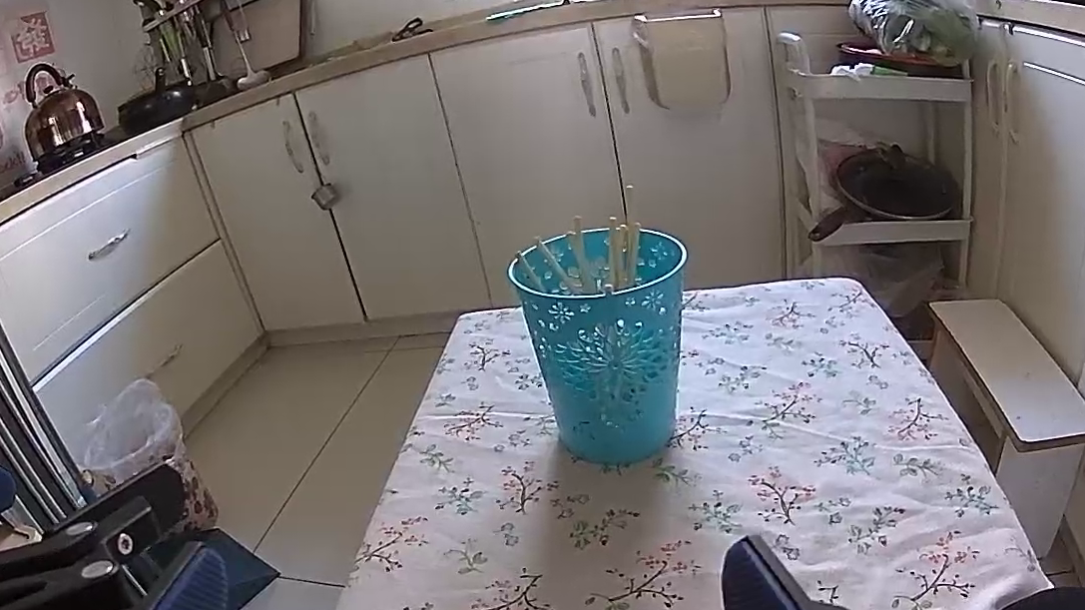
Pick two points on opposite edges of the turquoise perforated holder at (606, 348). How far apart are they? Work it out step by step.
Physical span ≈ 10.8 cm
Opposite edges: (539, 364), (680, 340)
Span in pixels = √((680 − 539)² + (364 − 340)²) = 143 px
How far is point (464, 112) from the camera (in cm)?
129.6
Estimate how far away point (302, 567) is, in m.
1.055
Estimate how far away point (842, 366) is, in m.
0.510
